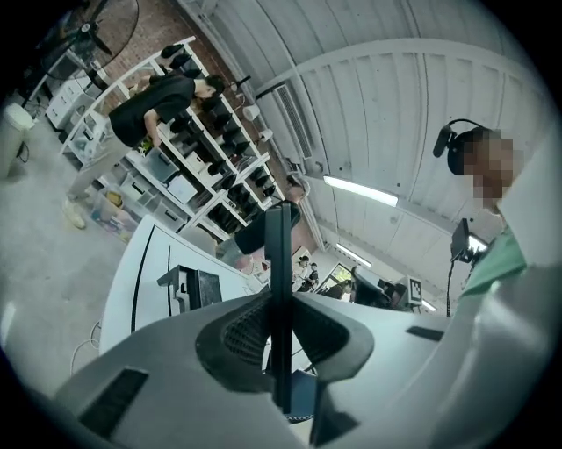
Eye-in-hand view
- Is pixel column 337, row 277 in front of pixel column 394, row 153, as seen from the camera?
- nope
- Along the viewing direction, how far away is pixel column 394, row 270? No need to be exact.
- roughly 9ft
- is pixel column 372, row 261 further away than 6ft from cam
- yep
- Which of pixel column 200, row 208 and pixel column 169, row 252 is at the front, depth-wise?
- pixel column 169, row 252
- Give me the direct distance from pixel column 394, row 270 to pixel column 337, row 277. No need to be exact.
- roughly 8ft
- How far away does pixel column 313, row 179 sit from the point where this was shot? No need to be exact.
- roughly 10ft
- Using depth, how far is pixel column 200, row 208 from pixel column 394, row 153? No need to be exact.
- roughly 10ft
